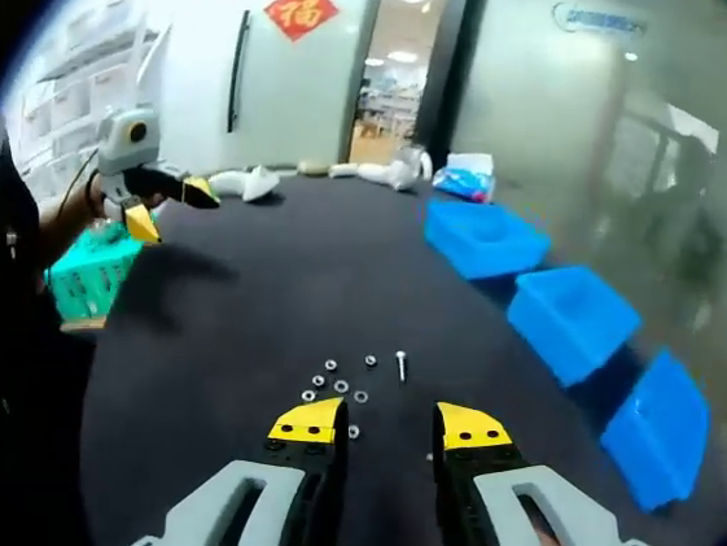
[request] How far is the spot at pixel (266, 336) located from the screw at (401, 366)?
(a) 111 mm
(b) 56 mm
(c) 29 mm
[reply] a
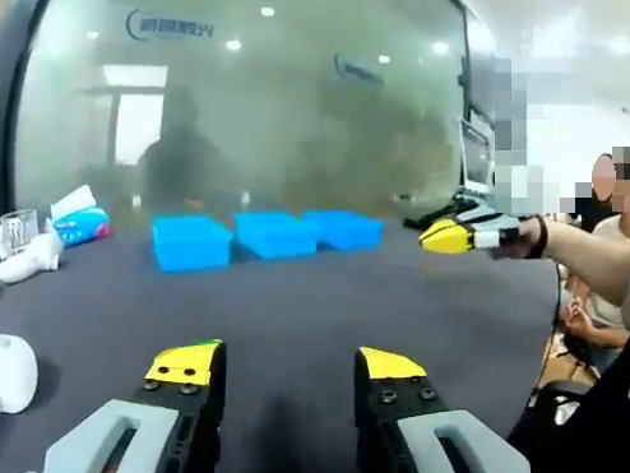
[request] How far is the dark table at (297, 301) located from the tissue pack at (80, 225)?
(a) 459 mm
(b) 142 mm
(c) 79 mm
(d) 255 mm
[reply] a
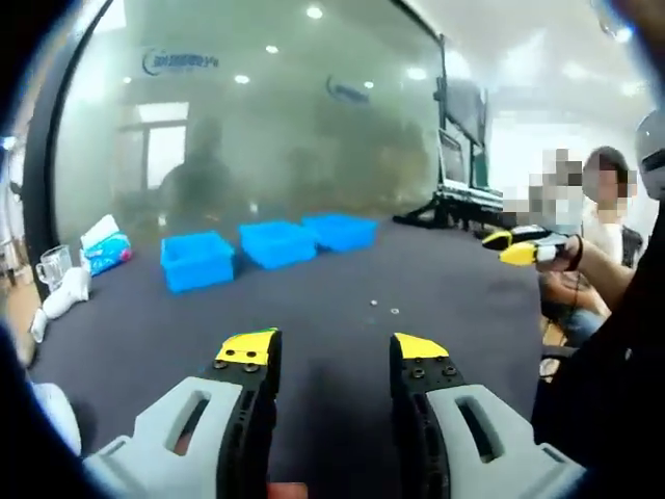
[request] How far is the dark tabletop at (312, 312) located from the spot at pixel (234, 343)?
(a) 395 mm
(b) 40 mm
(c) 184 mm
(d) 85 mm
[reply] c
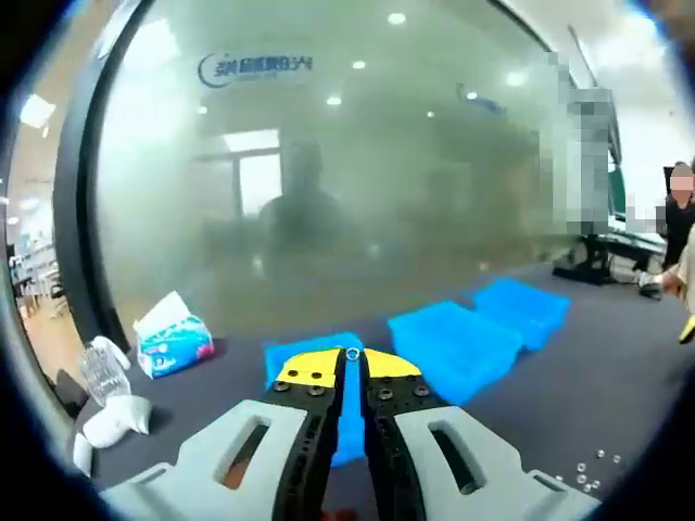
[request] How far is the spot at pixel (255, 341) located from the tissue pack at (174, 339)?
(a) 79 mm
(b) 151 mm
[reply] b
